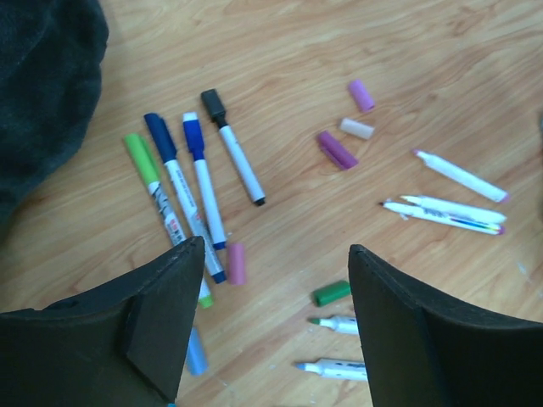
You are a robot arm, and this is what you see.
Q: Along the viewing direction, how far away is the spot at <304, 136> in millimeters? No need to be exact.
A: 297
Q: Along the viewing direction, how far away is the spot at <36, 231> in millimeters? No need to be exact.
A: 229
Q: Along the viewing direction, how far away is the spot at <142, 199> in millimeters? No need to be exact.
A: 251
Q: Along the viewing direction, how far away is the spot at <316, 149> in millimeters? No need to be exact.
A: 297
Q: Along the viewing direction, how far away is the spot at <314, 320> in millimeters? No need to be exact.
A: 257
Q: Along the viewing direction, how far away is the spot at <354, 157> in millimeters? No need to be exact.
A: 305
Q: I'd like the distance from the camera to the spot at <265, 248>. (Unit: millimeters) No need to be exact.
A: 265
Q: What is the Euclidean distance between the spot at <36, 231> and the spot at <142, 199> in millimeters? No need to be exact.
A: 73
